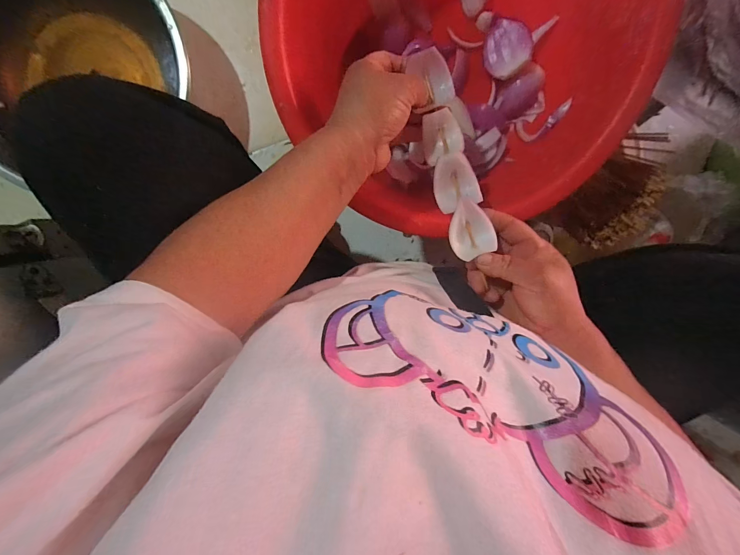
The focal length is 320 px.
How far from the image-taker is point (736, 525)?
0.14 m

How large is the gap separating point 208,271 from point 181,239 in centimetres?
3.4

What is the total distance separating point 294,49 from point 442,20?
7.71 inches

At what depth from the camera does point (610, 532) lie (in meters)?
0.12

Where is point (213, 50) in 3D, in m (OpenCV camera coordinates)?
(-0.279, -0.404, 0.576)

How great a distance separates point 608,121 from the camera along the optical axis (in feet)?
1.05

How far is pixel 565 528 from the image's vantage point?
0.411 feet

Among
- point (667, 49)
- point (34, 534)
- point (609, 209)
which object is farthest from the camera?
point (609, 209)

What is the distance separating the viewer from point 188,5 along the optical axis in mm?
553

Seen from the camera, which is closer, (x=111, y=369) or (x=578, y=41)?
(x=111, y=369)

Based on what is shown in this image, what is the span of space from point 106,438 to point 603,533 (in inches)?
7.45

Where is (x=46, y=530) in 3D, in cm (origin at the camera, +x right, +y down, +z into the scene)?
(-9.9, 7.7, 9.9)

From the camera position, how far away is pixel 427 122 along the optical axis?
30.9 centimetres

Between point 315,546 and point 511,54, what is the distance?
0.46m

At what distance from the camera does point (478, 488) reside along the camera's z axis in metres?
0.12

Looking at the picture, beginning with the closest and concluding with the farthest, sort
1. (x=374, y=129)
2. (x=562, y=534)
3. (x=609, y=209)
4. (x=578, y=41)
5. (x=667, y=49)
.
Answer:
(x=562, y=534) → (x=374, y=129) → (x=667, y=49) → (x=578, y=41) → (x=609, y=209)

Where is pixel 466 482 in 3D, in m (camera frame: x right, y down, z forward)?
(0.034, 0.073, 0.115)

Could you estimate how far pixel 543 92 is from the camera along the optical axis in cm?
39.2

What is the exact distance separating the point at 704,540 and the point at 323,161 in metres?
0.28

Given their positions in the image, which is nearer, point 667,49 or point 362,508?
point 362,508

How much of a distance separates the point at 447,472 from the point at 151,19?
72.0 cm

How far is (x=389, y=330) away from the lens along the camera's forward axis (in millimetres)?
163

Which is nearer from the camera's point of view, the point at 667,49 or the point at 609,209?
the point at 667,49
